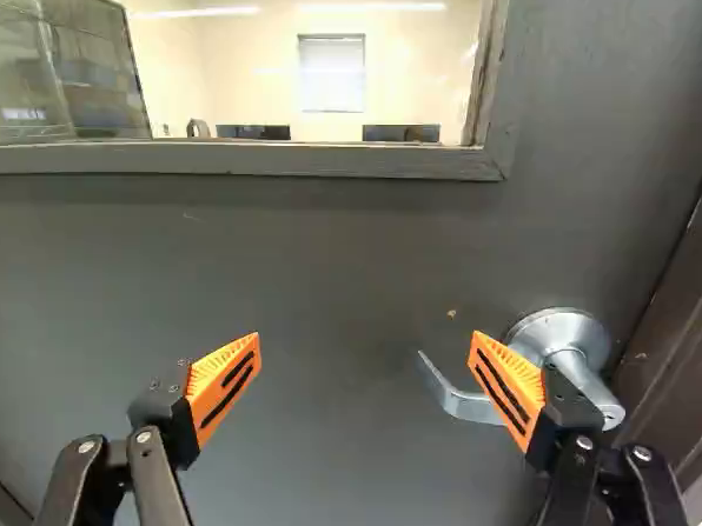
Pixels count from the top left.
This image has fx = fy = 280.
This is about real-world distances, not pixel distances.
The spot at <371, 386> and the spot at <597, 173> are 26 cm apart.
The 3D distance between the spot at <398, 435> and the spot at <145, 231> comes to 33 cm.
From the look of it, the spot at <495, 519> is 35 cm from the camera.
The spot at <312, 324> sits 26 cm from the camera.
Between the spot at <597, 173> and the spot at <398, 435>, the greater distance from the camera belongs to the spot at <398, 435>.
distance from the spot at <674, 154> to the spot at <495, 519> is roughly 46 cm
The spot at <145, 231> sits 25 cm from the camera.
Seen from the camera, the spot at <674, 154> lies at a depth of 18 cm.
